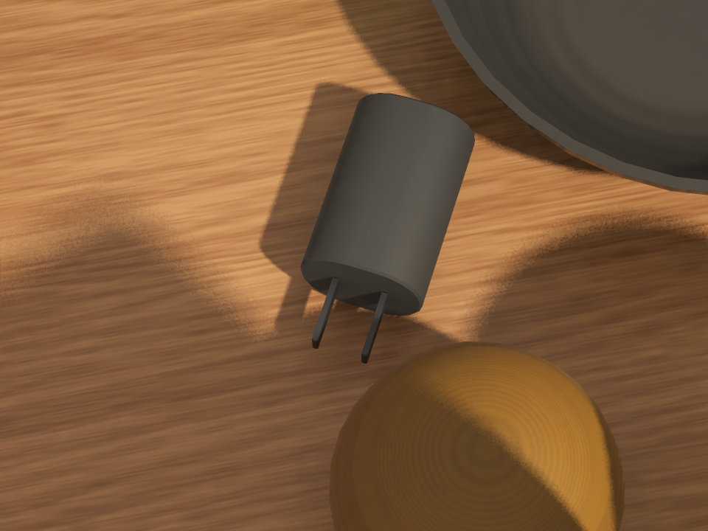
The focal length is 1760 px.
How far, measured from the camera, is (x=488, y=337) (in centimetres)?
44.7

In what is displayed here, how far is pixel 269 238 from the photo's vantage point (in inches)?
18.00

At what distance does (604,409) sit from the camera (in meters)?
0.440

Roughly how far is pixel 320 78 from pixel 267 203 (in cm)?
3.9

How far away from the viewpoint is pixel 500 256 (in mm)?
456

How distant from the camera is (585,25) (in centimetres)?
47.6

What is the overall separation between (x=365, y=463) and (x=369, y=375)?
0.067 meters

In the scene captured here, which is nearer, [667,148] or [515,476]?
[515,476]

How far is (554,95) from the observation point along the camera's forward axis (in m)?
0.459

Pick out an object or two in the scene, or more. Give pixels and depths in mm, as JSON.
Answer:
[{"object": "charger", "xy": [387, 209], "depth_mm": 430}]

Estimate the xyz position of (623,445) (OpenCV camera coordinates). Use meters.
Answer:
(0.067, 0.045, 0.437)

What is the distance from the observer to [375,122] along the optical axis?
440mm

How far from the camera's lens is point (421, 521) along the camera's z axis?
368 mm

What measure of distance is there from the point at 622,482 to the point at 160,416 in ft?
0.390

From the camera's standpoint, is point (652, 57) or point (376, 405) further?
point (652, 57)

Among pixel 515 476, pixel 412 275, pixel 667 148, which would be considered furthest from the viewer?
pixel 667 148

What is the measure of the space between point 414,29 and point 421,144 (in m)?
0.055

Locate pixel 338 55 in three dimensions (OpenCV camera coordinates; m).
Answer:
(-0.004, -0.057, 0.477)
